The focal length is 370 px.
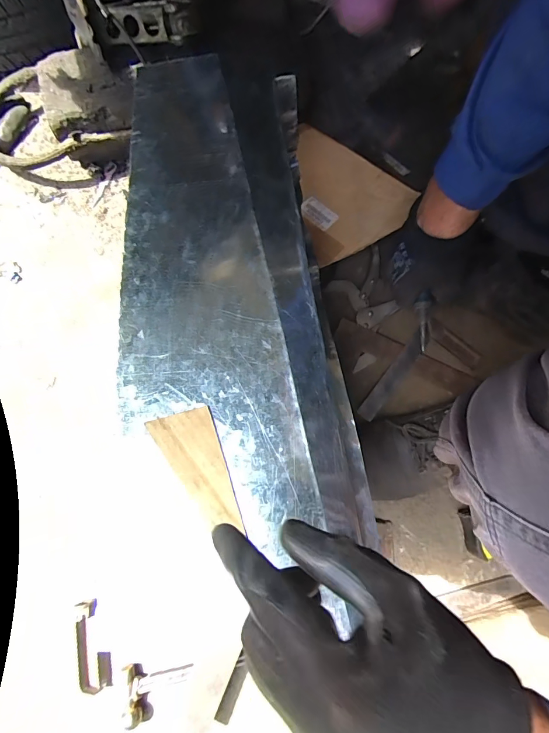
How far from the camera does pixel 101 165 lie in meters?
0.65

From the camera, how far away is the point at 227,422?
33.1 centimetres

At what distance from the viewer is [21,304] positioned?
0.61 meters

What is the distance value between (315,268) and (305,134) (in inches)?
13.24

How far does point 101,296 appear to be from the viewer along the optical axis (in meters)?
0.59

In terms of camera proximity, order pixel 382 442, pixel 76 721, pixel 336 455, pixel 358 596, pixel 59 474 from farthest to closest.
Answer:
pixel 76 721
pixel 59 474
pixel 382 442
pixel 336 455
pixel 358 596

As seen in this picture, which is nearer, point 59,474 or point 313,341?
point 313,341

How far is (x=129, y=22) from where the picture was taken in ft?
1.75

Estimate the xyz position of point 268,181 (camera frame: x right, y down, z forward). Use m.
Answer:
(-0.006, -0.187, 0.375)

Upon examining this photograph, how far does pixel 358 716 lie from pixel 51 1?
36.38 inches

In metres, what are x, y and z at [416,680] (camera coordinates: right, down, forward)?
(0.060, 0.132, 0.155)

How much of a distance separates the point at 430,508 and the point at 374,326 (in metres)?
0.29

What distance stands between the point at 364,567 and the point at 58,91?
2.423ft

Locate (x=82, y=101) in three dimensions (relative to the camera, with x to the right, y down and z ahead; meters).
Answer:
(-0.290, -0.399, 0.558)

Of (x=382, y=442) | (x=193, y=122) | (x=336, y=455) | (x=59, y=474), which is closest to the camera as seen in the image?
(x=336, y=455)

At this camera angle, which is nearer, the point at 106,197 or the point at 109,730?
the point at 106,197

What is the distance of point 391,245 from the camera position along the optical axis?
0.63m

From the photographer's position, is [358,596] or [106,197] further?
[106,197]

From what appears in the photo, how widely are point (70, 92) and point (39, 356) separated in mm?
406

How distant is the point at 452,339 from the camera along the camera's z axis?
0.61 m

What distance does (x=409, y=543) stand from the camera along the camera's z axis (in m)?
0.56

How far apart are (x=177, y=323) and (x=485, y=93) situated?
12.69 inches

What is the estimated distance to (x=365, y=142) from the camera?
2.174ft
